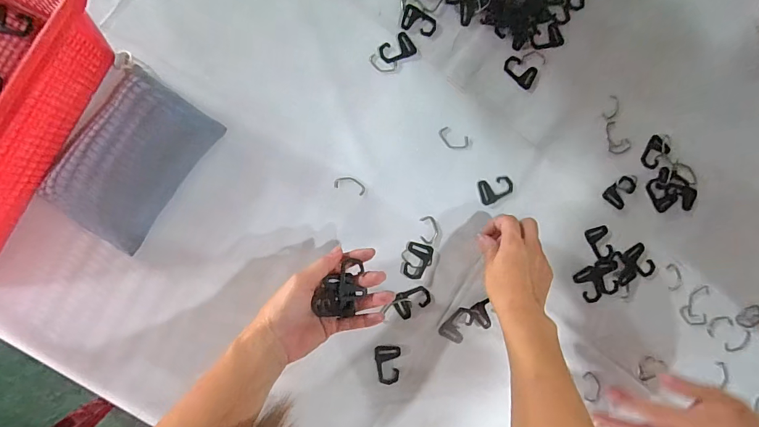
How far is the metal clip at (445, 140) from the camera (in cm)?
46.6
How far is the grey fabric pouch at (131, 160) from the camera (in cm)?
40.1
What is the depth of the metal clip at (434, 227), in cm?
45.3
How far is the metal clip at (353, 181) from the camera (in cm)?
44.5
